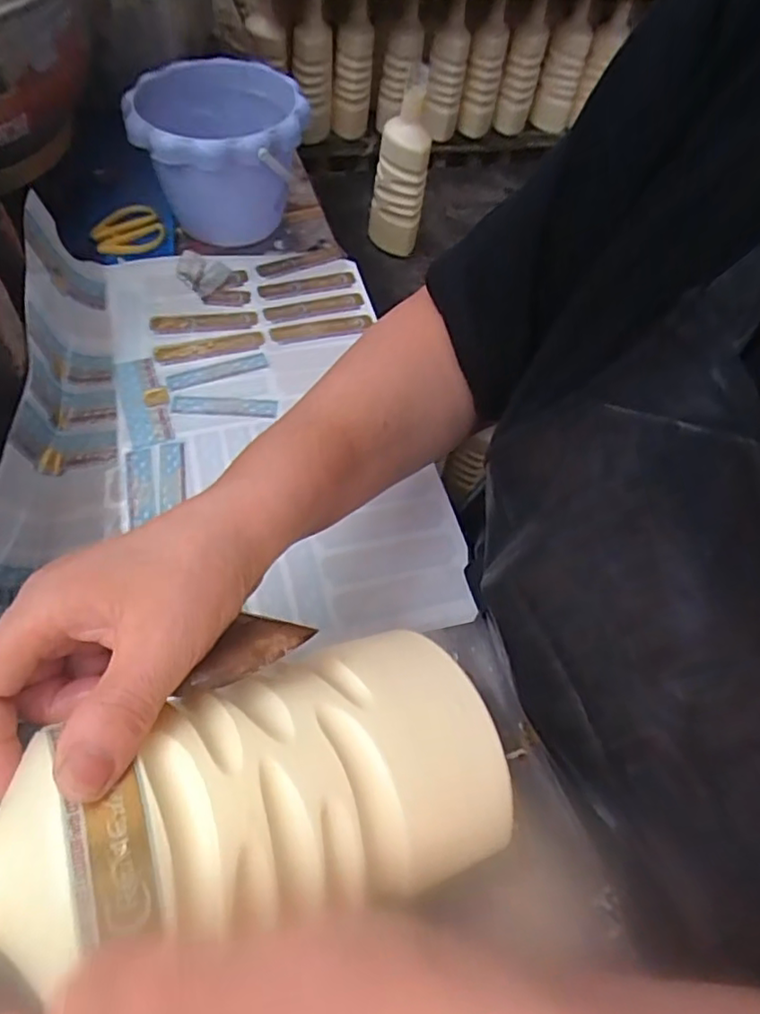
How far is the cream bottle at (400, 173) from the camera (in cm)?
96.7
